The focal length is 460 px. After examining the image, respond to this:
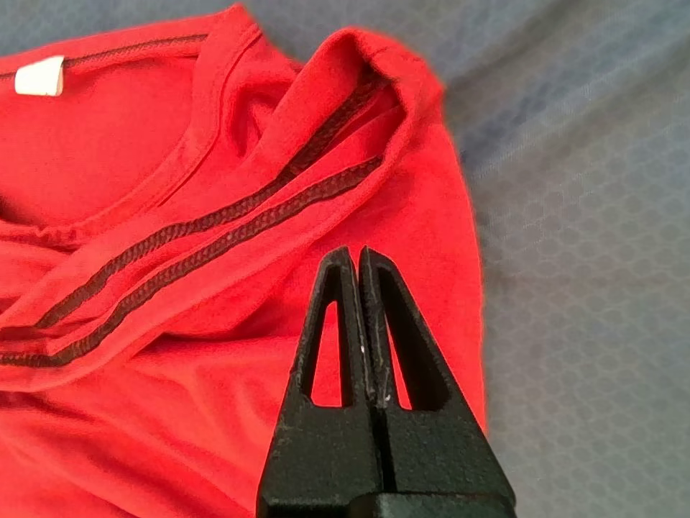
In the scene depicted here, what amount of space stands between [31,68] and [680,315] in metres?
0.300

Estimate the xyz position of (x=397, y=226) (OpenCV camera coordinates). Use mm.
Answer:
(19, -12, 178)

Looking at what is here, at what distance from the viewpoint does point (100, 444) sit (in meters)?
0.212

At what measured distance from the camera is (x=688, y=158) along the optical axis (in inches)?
6.98

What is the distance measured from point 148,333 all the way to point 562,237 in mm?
172

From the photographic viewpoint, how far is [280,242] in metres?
0.172

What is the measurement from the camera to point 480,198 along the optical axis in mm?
192

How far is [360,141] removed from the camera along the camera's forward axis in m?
0.172

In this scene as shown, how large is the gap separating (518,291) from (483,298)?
1.4 centimetres

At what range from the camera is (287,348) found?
0.179 meters

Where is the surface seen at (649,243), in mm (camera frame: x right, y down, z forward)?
(116, -6, 183)

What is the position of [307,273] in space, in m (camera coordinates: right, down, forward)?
(-0.015, 0.006, 0.183)

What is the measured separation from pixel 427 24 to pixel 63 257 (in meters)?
0.193

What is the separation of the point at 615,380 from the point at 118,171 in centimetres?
24.0

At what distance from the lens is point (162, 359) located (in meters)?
0.192

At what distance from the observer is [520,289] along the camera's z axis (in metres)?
0.196

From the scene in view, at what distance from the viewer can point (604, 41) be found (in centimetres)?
17.9

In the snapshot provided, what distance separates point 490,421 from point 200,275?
14.0cm
